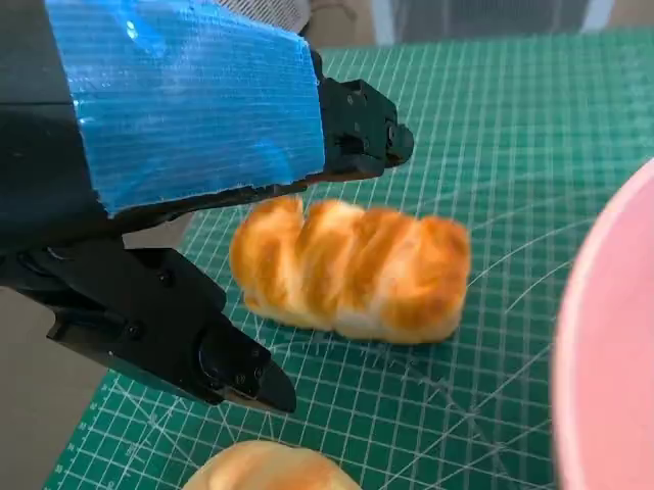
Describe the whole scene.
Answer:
A black gripper with blue tape on it reaches in from the left over a green mat printed with white grid lines. A golden-brown bread loaf lies on the mat near the middle, and part of another bread-like item shows at the bottom edge. A pink rounded object is partly visible on the right.
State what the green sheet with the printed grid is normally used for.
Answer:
It is normally used as a cutting mat to protect the surface underneath and help line up cuts.
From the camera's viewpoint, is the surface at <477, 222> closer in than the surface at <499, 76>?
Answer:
Yes
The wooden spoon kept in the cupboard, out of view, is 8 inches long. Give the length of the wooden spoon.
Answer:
8 inches
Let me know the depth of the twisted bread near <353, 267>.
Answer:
16.8 centimetres
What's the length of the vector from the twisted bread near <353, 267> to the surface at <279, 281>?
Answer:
3.5 centimetres
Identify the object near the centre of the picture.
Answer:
It is a golden-brown ridged loaf of bread, possibly a toy one.
